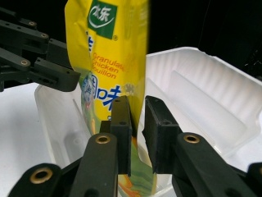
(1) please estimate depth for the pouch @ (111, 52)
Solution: That's 131 millimeters.
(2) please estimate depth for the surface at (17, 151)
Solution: That's 225 millimeters.
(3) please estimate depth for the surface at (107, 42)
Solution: That's 130 millimeters.
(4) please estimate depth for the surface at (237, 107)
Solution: That's 240 millimeters.
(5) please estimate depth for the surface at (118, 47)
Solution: That's 127 millimeters.
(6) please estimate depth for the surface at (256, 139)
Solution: That's 272 millimeters.
